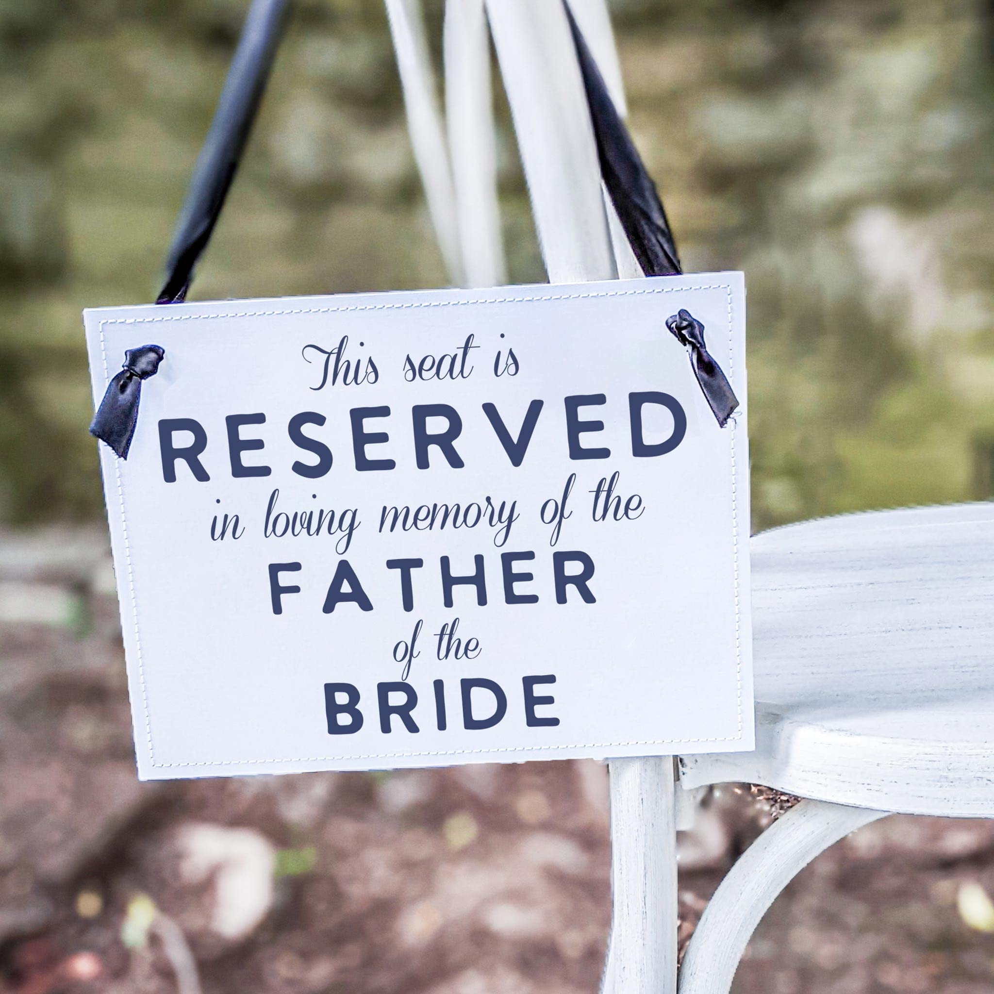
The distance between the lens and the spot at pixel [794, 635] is 798 millimeters.
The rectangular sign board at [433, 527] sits 682 millimeters from the camera.
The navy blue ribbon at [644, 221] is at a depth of 659 millimeters.
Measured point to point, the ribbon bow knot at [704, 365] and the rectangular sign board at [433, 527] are 138 millimeters apart.
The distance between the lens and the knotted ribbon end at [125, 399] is 666 millimeters.
